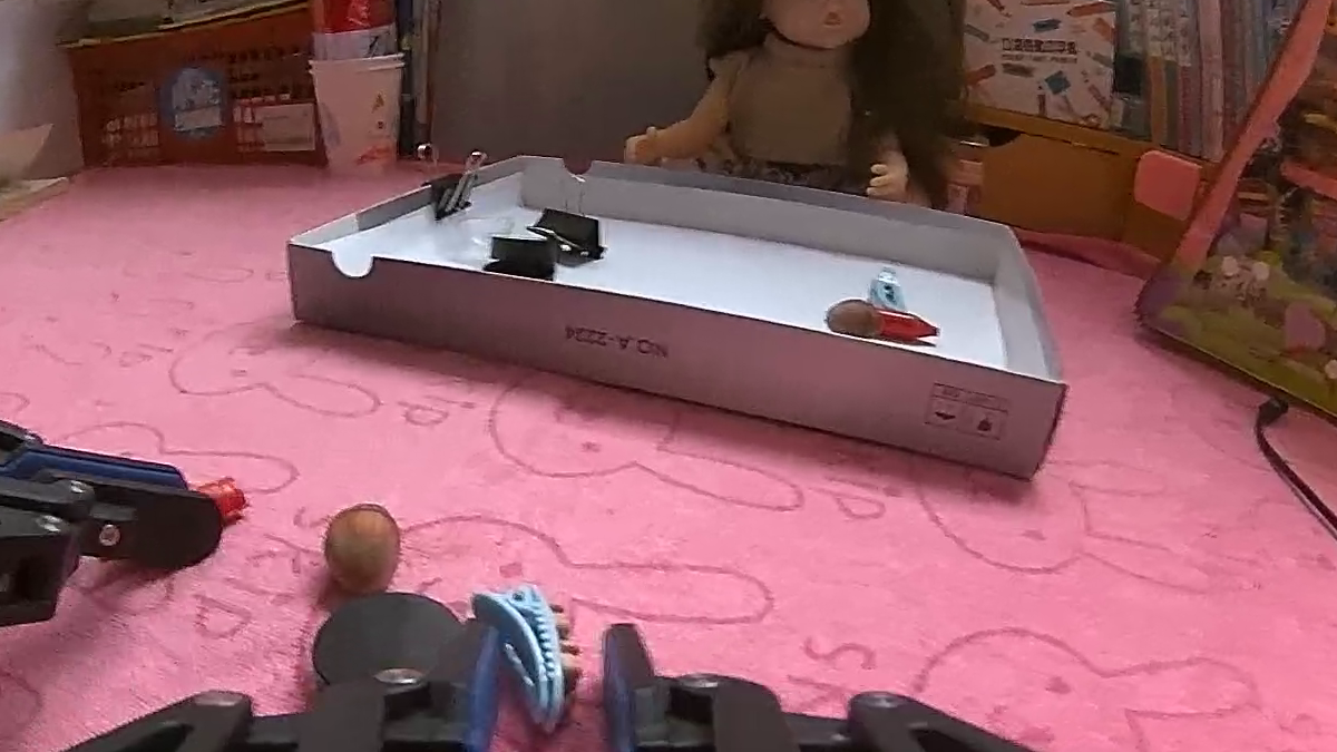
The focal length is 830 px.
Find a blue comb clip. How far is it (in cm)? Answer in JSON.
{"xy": [523, 618], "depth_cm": 15.3}
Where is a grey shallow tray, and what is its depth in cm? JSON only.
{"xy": [714, 242], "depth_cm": 45.5}
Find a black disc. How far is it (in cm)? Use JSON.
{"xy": [392, 628], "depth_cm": 17.4}
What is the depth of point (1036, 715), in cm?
15.8
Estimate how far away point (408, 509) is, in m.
0.231
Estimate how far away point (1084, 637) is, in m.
0.178
